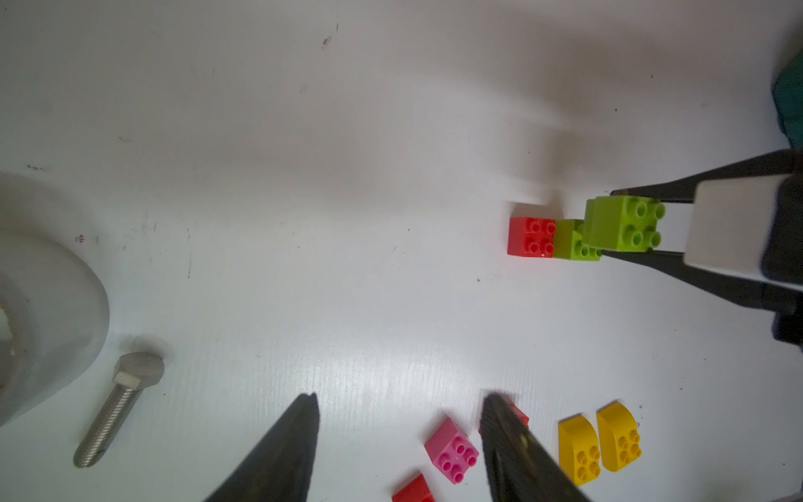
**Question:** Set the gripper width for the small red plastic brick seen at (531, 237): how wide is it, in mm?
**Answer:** 39mm

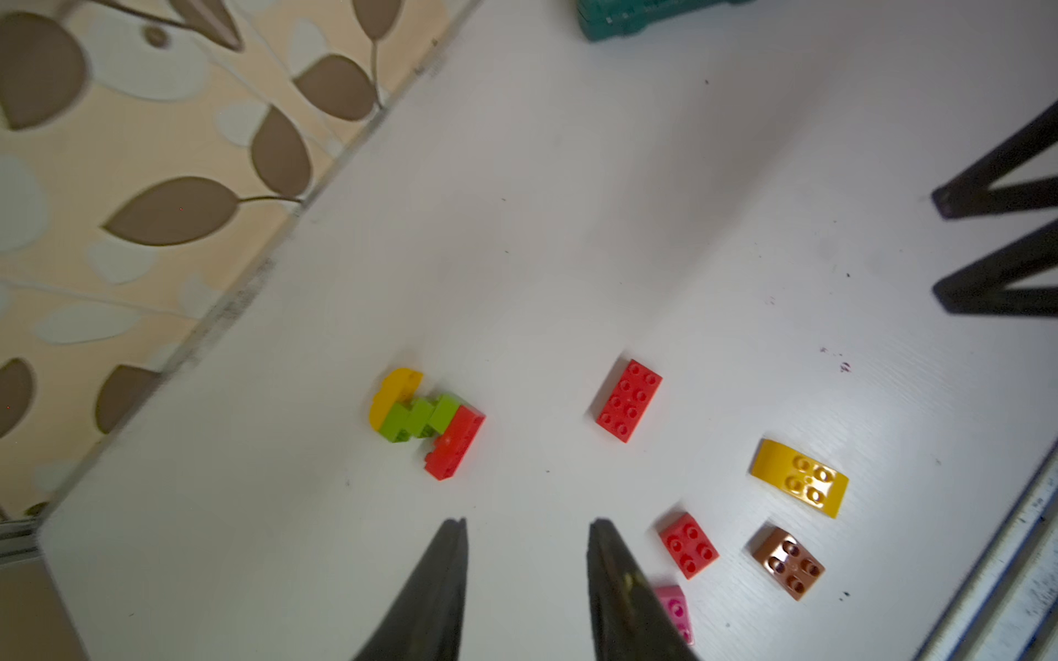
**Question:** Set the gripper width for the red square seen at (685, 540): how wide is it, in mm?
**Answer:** 31mm

